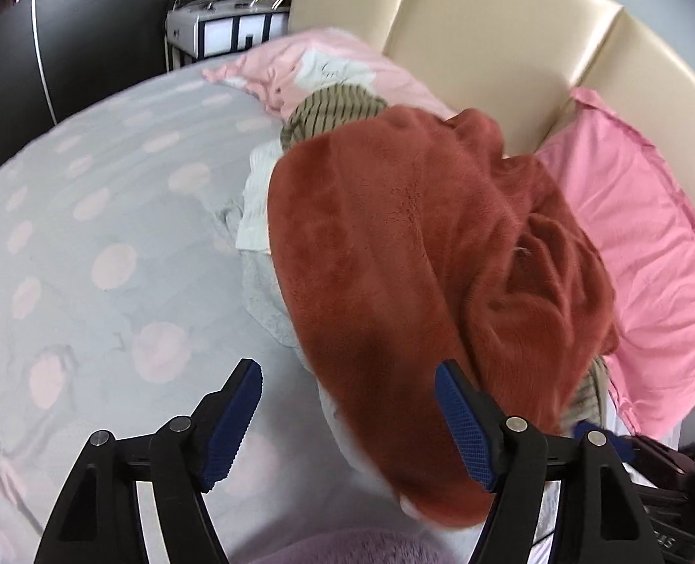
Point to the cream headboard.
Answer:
(471,35)

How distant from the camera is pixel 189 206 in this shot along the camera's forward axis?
1.287ft

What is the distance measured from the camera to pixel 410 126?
0.27 metres

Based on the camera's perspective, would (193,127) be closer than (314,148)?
No

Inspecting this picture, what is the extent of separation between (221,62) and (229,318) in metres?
0.80

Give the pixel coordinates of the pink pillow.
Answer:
[653,255]

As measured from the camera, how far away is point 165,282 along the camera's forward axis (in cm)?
32.9

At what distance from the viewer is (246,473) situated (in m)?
0.24

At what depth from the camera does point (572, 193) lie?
1.308 ft

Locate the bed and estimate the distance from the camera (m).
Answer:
[102,226], 0.345 m

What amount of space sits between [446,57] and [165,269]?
73.0cm

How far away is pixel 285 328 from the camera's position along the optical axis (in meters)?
0.33

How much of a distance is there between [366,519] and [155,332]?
1.015ft

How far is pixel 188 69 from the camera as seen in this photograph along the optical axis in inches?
25.28

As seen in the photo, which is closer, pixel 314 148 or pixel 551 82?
pixel 314 148

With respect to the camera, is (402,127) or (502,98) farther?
(502,98)

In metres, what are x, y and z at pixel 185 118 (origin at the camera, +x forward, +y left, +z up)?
(0.507, 0.342, 0.349)

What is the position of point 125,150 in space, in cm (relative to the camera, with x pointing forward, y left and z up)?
(43.2, 43.1, 25.8)

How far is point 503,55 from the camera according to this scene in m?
0.45

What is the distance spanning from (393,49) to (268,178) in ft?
1.99
